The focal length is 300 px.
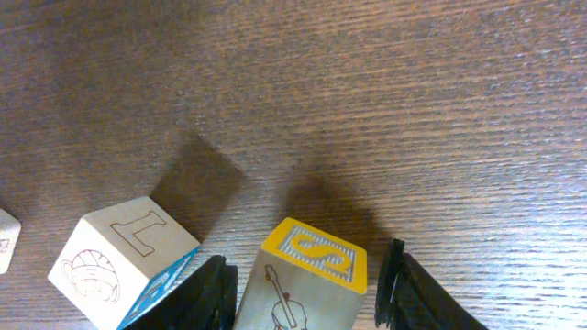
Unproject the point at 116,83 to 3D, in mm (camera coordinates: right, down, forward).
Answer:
(-72, -33, 121)

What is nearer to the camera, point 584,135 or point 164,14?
point 584,135

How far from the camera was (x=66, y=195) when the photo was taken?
13.4 centimetres

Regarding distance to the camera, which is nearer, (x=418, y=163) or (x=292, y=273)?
(x=292, y=273)

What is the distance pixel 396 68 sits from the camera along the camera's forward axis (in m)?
0.096

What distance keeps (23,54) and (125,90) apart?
5.6cm

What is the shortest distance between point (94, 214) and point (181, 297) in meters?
0.052

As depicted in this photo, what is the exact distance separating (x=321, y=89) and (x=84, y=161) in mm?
108

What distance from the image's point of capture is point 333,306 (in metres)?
0.075

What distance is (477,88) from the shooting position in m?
0.091

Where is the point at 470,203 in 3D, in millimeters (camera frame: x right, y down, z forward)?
(57, 13, 95)

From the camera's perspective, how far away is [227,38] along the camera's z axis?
0.108 m

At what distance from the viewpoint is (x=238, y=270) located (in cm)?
11.7

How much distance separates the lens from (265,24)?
104 mm

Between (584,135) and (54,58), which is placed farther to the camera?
(54,58)

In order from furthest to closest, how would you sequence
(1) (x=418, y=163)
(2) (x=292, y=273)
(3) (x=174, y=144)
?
(3) (x=174, y=144)
(1) (x=418, y=163)
(2) (x=292, y=273)

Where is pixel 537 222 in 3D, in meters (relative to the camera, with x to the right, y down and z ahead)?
(0.076, 0.018, 0.091)

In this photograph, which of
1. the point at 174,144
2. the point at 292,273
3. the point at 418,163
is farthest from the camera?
the point at 174,144

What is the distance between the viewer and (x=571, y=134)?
0.087 metres

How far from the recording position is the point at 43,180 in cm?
13.6

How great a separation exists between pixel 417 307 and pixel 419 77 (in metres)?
0.067

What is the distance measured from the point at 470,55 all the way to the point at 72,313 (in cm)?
19.7
